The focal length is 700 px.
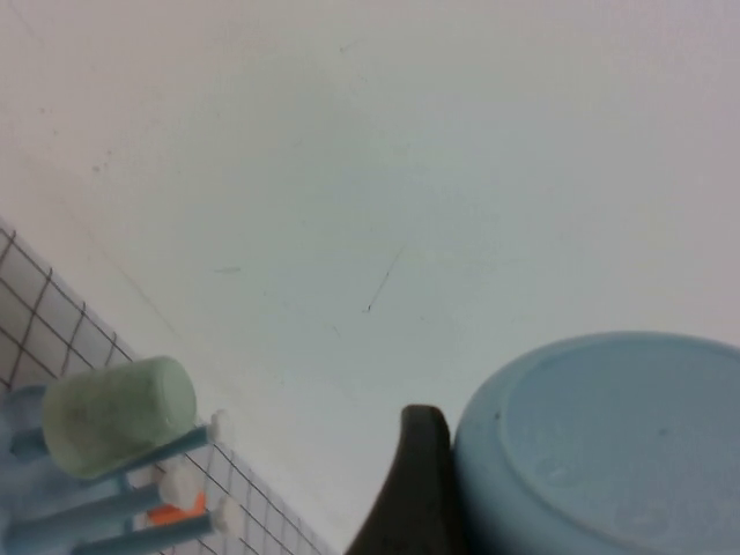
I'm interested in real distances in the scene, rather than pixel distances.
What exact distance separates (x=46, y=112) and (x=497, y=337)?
0.474 m

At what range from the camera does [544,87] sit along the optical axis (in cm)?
56.0

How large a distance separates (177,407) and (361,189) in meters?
0.250

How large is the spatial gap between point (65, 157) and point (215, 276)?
0.167 m

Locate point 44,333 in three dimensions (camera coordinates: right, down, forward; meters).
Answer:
(-0.299, 0.045, 0.646)

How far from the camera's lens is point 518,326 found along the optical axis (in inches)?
29.13

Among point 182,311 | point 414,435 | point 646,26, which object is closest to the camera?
point 414,435

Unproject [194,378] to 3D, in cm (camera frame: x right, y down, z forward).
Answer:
(-19.4, 10.3, 76.9)

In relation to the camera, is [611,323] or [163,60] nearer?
[163,60]

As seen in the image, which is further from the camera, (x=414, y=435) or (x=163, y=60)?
(x=163, y=60)

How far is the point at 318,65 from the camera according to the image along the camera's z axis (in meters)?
0.547

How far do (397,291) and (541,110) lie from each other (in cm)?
22.5

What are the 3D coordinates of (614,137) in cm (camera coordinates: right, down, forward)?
(20.2, -12.3, 59.2)

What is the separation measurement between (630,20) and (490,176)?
16.0cm

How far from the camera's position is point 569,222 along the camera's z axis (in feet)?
2.132

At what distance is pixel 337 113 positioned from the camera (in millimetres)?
572

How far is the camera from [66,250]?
64.8 centimetres

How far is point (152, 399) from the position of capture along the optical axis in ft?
1.513

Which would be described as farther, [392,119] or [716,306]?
[716,306]

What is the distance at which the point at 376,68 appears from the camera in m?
0.549

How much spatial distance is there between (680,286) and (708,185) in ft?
0.395

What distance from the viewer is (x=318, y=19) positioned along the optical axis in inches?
20.69

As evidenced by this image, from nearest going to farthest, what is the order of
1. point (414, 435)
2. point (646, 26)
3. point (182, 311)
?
point (414, 435) < point (646, 26) < point (182, 311)
